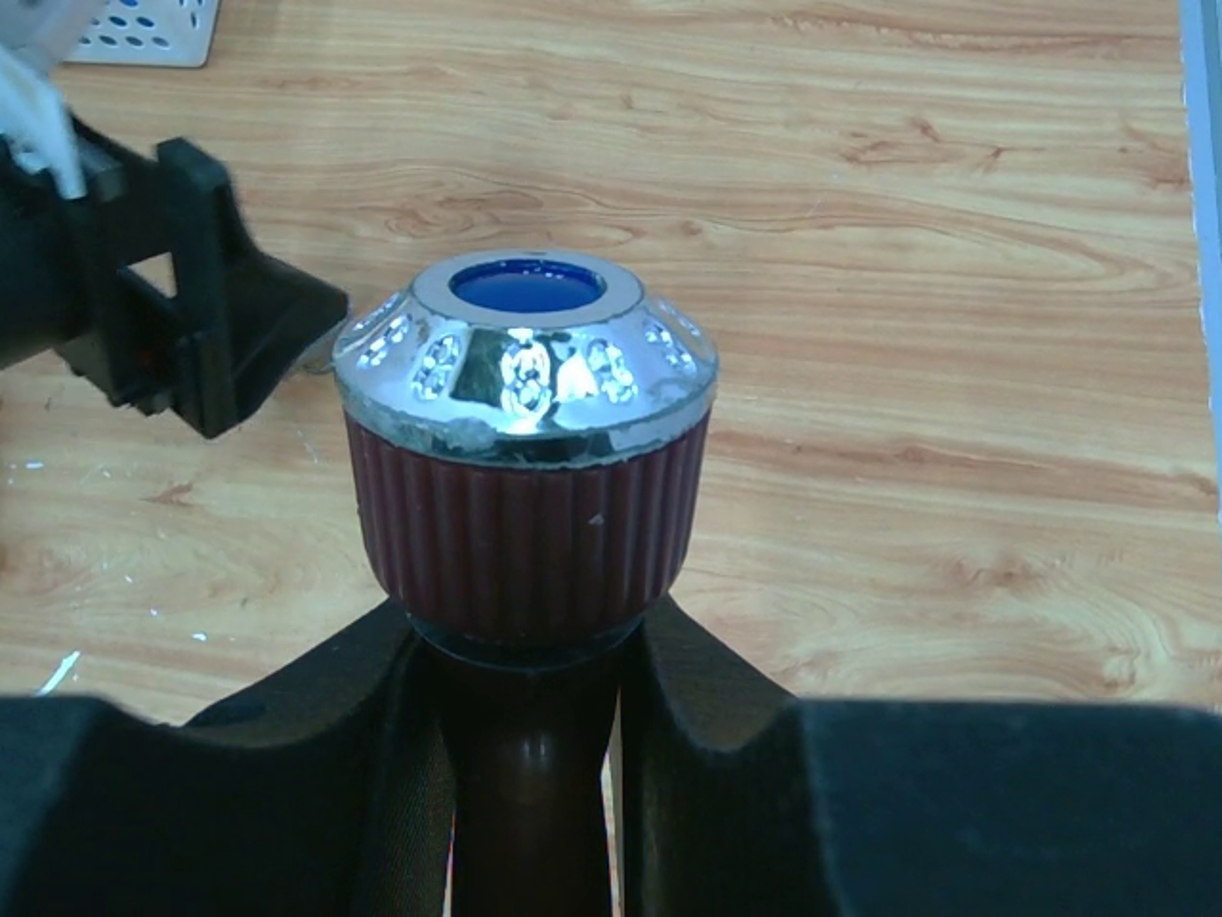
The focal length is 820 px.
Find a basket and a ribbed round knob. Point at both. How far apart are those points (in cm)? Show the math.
Basket: pixel (134, 37), depth ≈ 43.6 cm
Ribbed round knob: pixel (524, 373), depth ≈ 7.2 cm
Difference across the image ≈ 31.7 cm
Depth difference = 43.6 - 7.2 = 36.4 cm
Distance = sqrt(difference across the image^2 + depth difference^2) = sqrt(31.7^2 + 36.4^2) = 48.3 cm
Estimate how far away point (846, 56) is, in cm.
45.3
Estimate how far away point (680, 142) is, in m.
0.443
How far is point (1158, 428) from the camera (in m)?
0.400
